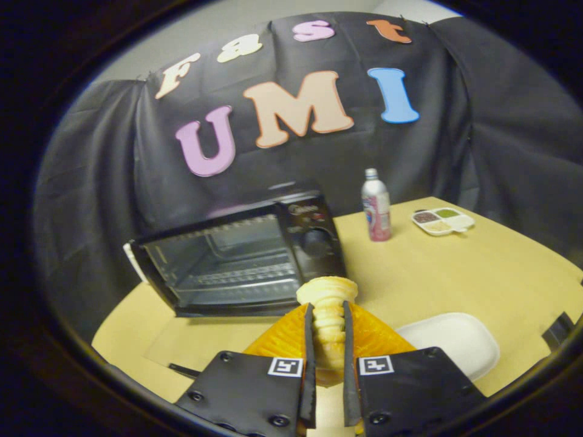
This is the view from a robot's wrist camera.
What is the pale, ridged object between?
The pale, ridged object is between the two fingers of the gripper.

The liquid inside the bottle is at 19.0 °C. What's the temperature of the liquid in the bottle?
19.0 °C

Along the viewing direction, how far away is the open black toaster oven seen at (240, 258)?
46.9 centimeters

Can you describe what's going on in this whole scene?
A gripper holds a pale, ridged object above a light yellowish table with a black toaster oven, a bottle and a few white dishes or trays. Behind the table hangs dark fabric decorated with large colorful letters.

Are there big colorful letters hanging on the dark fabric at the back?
Yes, there are.

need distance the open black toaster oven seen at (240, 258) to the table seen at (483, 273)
52.9 centimeters

